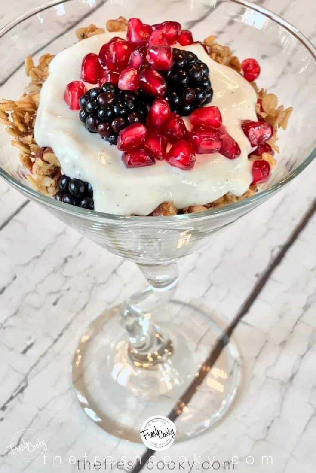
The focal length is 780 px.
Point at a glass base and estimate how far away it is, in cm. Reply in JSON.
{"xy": [158, 381], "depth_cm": 33.7}
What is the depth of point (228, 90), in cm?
27.1
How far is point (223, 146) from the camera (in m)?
0.252
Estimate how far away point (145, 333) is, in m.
0.344
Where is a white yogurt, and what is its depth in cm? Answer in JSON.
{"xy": [159, 174], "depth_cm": 24.6}
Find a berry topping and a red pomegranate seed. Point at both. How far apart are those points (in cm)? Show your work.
Berry topping: pixel (188, 83), depth ≈ 25.7 cm
Red pomegranate seed: pixel (137, 158), depth ≈ 24.4 cm
Offset across the image ≈ 3.1 cm
Depth offset = 25.7 − 24.4 = 1.3 cm
Straight-line distance = √(offset across the image² + depth offset²) = √(3.1² + 1.3²) = 3.4 cm
